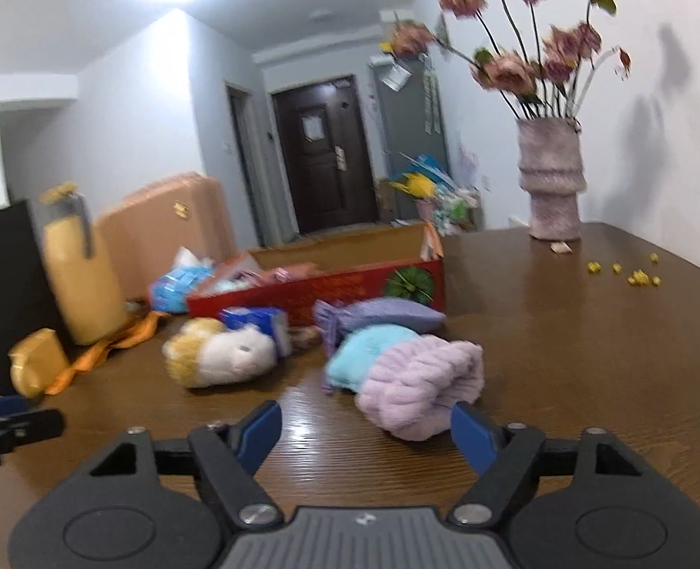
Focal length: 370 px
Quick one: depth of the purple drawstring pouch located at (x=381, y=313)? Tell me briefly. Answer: 1.1 ft from the camera.
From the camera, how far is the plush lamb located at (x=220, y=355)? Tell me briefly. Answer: Estimated at 1.1 ft.
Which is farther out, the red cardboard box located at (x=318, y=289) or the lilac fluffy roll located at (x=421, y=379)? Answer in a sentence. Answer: The red cardboard box is further away.
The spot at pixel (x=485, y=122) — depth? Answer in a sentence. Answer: The depth is 5.5 ft.
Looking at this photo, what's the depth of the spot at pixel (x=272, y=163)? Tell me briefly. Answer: Roughly 15.0 ft from the viewpoint.
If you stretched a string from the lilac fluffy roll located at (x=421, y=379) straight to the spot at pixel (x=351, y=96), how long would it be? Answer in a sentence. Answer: I get 16.4 ft.
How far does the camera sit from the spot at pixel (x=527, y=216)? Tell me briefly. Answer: 4.4 ft.
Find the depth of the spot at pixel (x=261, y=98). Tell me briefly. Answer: 14.4 ft from the camera.
